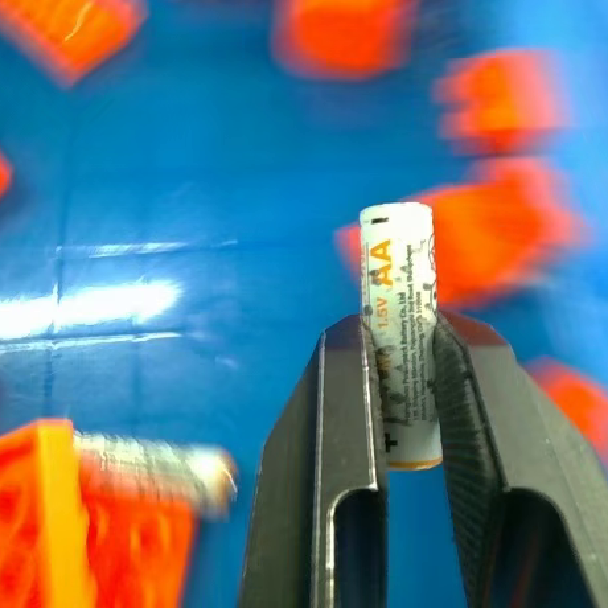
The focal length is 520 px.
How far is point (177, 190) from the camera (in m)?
0.170
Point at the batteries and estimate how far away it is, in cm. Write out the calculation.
Position in the image: (395, 251)
Edge pixels: (396, 202), (404, 468)
Span in pixels = √((404 − 396)² + (468 − 202)²) = 266 px
Actual span ≈ 4.7 cm
Distance from the camera = focal length × actual span / span in pixels = 520 × 4.7 / 266 = 9.2 cm
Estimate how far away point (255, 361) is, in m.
0.150
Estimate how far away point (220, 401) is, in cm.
14.6
